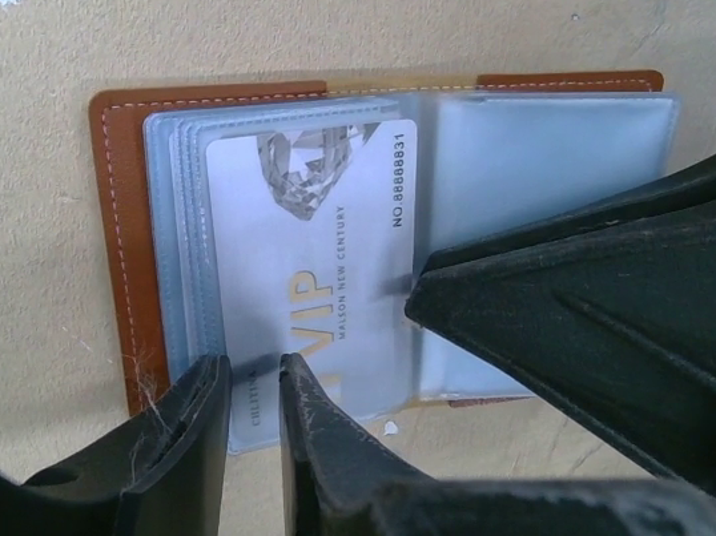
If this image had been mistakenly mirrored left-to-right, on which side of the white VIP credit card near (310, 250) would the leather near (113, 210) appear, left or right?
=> right
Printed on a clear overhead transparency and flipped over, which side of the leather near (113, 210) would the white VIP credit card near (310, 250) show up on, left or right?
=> left
